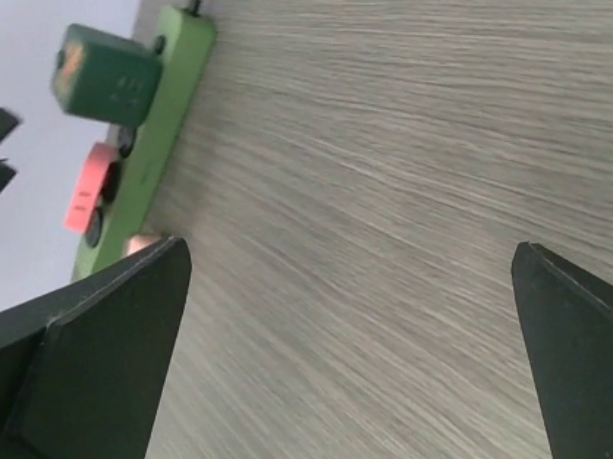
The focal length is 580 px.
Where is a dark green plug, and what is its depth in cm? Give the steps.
Position in the image: (107, 76)
Edges: (93, 119), (117, 37)
Size in pixels = √((117 - 93)² + (119 - 37)²) = 85 px
True size ≈ 6.2 cm
Depth = focal length · true size / size in pixels = 580 · 6.2 / 85 = 42.3 cm
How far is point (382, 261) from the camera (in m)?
0.277
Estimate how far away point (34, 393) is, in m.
0.080
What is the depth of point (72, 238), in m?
0.637
